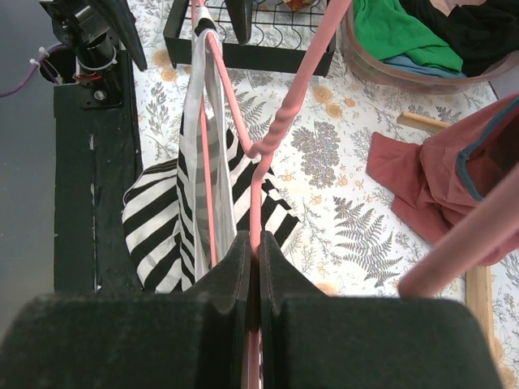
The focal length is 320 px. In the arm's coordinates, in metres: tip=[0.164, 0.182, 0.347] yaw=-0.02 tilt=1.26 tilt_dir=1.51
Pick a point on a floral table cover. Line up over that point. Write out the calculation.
Floral table cover: at (359, 257)
Spot straight below the gripper: (232, 298)
Error right in the image ≈ 0.197 m
Error up in the image ≈ 0.063 m
Image right, in the arm's axes = (cos(yaw), sin(yaw)) = (cos(-0.02), sin(-0.02)) = (1.000, -0.020)
Image up, in the arm's axes = (-sin(yaw), cos(yaw)) = (0.020, 1.000)
Move = error right · image right + error up · image up = 0.197 · (1.000, -0.020) + 0.063 · (0.020, 1.000) = (0.198, 0.059) m
Target = tip + move = (0.164, 0.182) + (0.198, 0.059) = (0.362, 0.241) m
Distance to move = √(0.198² + 0.059²) = 0.207 m
Lined up to begin with (within 0.02 m)? 0.207 ≥ 0.02, so no
